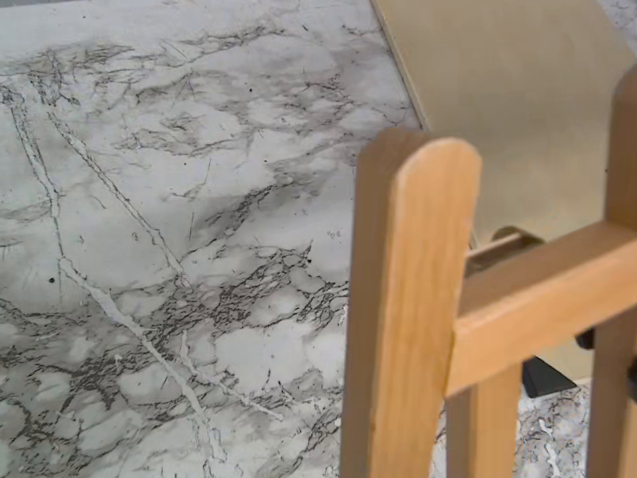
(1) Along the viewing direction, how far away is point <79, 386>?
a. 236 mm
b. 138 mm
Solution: a
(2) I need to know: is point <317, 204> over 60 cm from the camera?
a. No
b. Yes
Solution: a
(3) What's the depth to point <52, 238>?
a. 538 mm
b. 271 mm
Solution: b
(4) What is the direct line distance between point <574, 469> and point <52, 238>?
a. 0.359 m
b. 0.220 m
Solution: a
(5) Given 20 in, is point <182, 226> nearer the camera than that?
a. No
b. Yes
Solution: b
